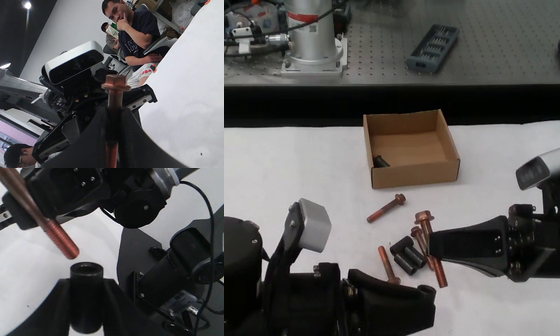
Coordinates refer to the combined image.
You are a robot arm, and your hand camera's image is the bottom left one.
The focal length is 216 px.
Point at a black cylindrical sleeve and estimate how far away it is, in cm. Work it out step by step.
Location: (85, 308)
Opposite edges: (86, 262), (86, 334)
Size in pixels = 334 - 262 = 72 px
Actual size ≈ 3.5 cm
Distance = focal length * actual size / size in pixels = 216 * 3.5 / 72 = 10.5 cm
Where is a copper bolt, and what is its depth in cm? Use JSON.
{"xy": [27, 198], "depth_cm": 12.9}
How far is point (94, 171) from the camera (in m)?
0.153
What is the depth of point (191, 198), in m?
0.654
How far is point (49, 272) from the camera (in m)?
0.350
